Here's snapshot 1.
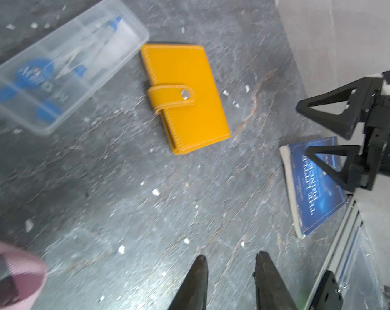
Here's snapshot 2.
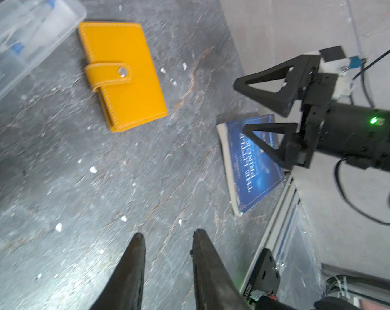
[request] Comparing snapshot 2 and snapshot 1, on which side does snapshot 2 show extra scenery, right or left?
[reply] Right.
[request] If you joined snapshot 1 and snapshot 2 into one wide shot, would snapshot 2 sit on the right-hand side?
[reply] Yes.
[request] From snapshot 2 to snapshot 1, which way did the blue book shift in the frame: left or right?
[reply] Right.
